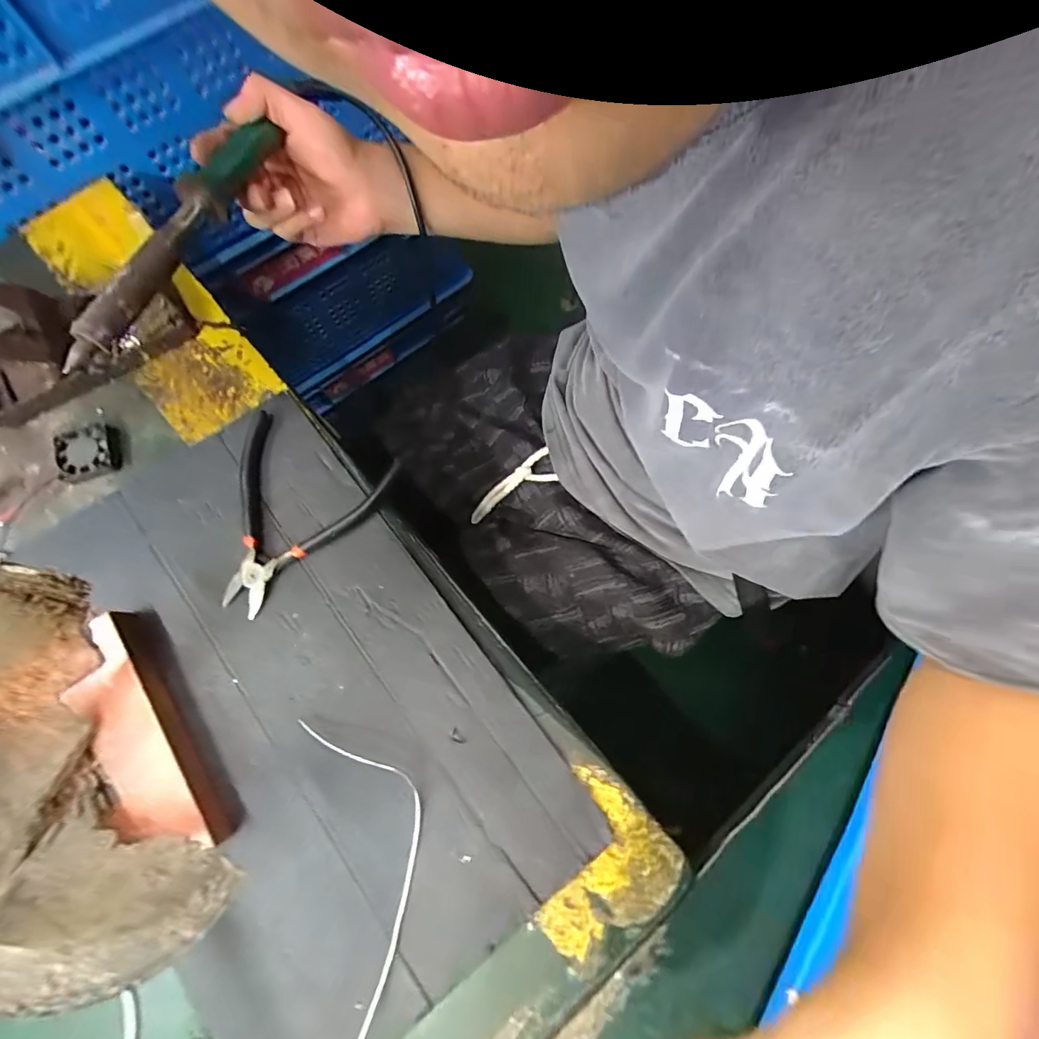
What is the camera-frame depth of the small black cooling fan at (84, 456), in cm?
36.6
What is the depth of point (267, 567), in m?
0.348
